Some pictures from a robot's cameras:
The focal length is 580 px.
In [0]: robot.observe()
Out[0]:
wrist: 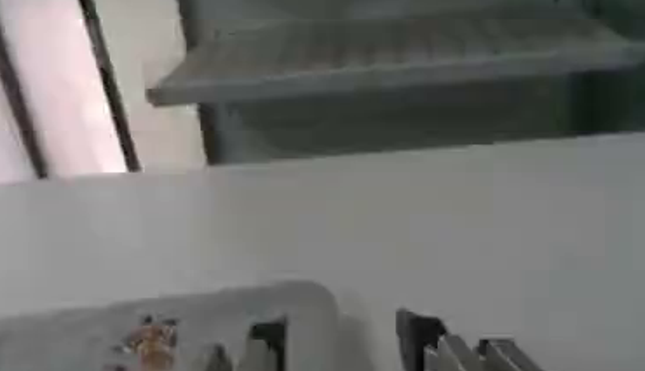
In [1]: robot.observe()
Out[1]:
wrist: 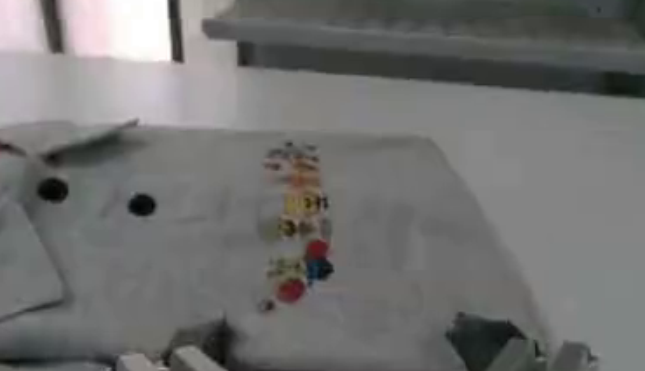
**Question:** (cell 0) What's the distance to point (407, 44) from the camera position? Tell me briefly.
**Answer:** Along the camera's viewing axis, point (407, 44) is 1.142 m out.

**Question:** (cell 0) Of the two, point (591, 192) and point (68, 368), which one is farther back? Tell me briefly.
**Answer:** Of the pair point (591, 192) and point (68, 368), the one farther out is point (591, 192).

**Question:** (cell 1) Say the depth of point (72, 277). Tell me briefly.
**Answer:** In camera coordinates, point (72, 277) has a depth of 0.241 m.

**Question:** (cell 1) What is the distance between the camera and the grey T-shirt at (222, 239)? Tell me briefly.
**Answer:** The range from the camera to the grey T-shirt at (222, 239) is 0.266 m.

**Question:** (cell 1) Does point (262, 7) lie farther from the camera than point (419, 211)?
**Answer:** yes

